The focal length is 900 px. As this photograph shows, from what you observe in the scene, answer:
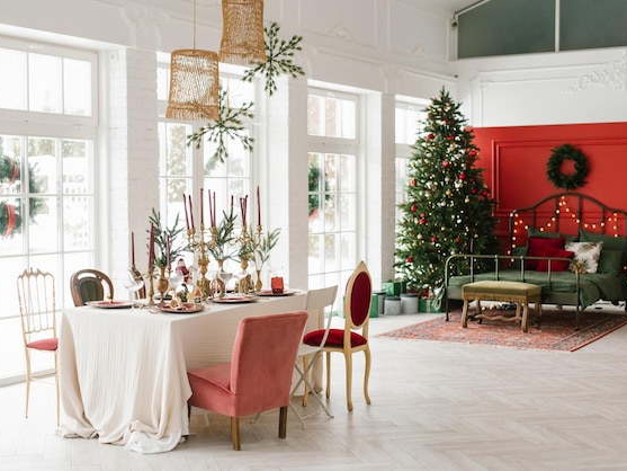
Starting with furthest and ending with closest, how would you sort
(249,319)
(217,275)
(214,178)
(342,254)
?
(342,254), (214,178), (217,275), (249,319)

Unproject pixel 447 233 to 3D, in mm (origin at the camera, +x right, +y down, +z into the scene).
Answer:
(1698, -21, 11458)

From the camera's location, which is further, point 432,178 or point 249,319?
point 432,178

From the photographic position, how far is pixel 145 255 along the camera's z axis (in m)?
7.95

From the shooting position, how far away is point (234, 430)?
537cm

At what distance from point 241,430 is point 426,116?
26.1 ft

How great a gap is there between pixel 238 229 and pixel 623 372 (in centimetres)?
397

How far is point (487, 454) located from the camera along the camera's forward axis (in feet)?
17.3

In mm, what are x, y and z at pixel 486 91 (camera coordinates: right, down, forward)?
(2481, -2055, 12947)

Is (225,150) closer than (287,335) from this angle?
No

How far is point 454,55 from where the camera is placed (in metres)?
13.1

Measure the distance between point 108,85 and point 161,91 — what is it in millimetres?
739

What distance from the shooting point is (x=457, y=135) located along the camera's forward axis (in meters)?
11.6

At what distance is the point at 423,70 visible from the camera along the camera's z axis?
40.7ft

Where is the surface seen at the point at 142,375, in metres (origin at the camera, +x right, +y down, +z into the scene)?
(-1.04, 0.85, 5.46)

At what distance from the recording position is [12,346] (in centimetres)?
716

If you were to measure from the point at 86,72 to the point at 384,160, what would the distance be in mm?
4900

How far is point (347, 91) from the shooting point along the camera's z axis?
11.3m

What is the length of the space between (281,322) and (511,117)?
829 cm

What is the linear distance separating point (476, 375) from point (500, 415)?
1.32 meters

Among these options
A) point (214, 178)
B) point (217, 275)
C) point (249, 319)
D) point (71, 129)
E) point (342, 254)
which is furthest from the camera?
point (342, 254)

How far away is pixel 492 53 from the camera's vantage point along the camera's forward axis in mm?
12877
